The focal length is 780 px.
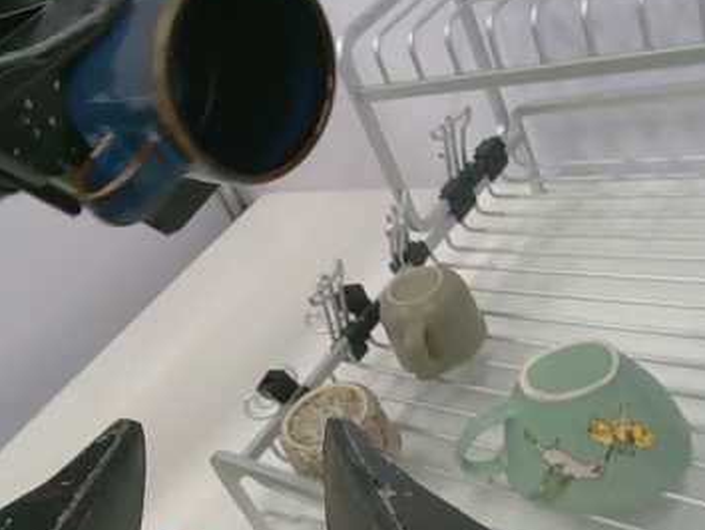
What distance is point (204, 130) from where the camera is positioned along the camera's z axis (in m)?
0.265

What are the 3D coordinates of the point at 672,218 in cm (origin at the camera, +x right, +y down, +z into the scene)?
(24.8, -3.5, 65.1)

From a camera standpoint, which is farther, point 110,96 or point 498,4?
point 498,4

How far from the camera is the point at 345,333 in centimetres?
57.4

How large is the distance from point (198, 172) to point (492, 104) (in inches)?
19.98

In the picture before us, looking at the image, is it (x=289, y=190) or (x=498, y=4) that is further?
(x=289, y=190)

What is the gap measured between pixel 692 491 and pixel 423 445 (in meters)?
0.173

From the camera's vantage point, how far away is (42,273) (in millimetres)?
868

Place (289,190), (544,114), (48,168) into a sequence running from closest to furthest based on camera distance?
(48,168)
(544,114)
(289,190)

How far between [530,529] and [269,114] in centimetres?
31.4

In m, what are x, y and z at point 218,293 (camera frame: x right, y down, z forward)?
(-0.151, 0.032, 0.862)

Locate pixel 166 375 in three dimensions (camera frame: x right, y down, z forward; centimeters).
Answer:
(-18.7, 11.1, 76.3)

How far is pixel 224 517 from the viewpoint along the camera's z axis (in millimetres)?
566

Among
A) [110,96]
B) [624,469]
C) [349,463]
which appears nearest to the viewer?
[349,463]

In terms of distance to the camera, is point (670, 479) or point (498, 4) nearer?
point (670, 479)

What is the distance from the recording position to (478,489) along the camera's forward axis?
0.500 metres

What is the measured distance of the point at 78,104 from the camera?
0.243 metres

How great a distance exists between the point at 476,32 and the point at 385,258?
22.4cm

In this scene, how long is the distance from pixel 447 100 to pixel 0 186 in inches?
21.12

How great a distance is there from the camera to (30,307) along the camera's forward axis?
0.858 metres

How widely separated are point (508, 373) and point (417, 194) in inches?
12.79

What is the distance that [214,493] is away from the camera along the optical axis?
59.1cm

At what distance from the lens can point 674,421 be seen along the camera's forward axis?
405 mm
